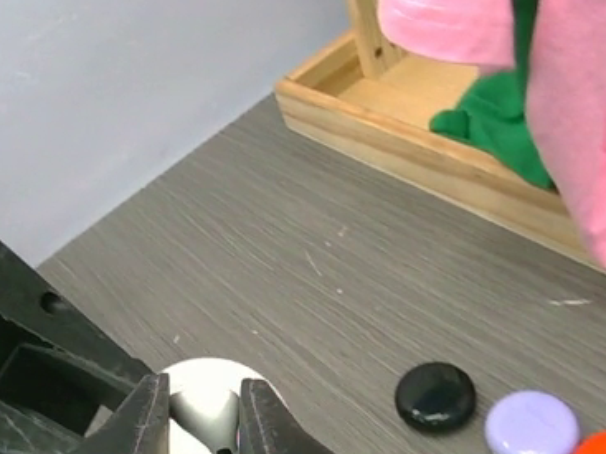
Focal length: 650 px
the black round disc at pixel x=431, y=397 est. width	0.046 m
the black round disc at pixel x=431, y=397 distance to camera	0.394 m
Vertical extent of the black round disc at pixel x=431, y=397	0.021 m
